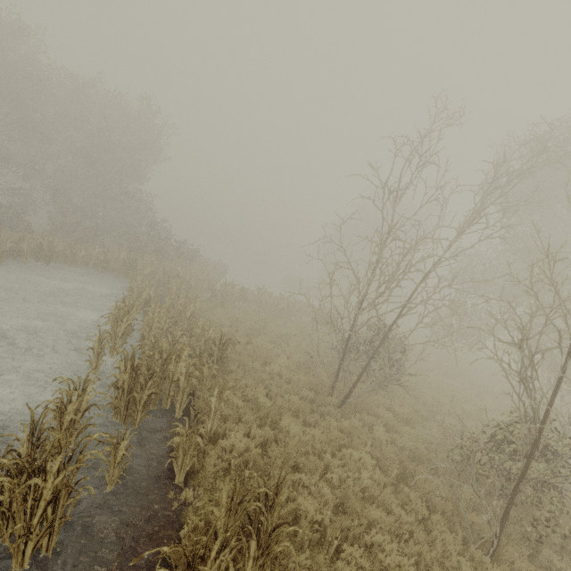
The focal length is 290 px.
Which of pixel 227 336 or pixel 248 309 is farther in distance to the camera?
pixel 248 309

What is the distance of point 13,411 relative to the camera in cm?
646

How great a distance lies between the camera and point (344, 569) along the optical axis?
4633 millimetres

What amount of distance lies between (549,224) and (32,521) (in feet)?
82.3

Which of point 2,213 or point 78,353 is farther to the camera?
point 2,213

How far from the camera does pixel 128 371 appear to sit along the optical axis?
259 inches

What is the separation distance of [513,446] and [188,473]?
25.4ft

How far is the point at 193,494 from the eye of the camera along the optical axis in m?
5.57

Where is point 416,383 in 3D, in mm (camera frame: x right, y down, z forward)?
(6417, 4796, 14016)

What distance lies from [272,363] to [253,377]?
62.3 inches

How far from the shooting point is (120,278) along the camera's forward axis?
2073 cm

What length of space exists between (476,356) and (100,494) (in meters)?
33.5

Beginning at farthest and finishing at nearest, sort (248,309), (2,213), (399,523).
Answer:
1. (2,213)
2. (248,309)
3. (399,523)

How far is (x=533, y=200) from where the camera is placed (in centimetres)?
1745

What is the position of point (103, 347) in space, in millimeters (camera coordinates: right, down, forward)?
(-5316, 1816, 8359)

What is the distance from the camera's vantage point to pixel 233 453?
6.55 m

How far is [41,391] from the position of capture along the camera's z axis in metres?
7.34

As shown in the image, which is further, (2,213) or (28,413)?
(2,213)

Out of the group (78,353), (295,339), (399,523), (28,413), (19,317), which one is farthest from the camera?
(295,339)

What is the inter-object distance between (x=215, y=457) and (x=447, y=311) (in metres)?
21.8

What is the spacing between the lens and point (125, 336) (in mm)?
10898

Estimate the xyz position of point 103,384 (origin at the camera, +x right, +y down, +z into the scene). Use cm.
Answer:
(-527, 287, 825)

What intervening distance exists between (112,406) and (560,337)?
9.95m
